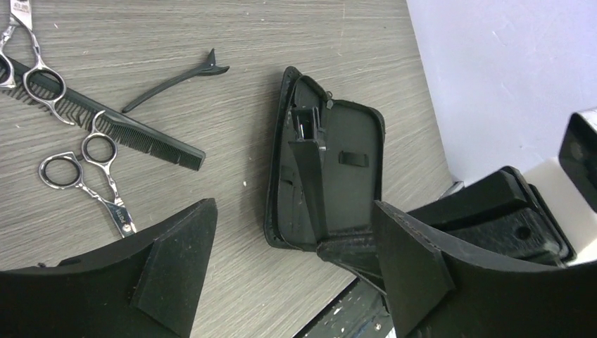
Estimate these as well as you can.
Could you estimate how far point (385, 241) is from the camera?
13.2 cm
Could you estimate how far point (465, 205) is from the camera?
18.0 cm
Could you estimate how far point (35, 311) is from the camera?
5.3 cm
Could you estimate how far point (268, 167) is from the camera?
35.9 cm
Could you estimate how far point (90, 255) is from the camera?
8.2 cm
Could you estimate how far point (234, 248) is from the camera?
31.9 cm
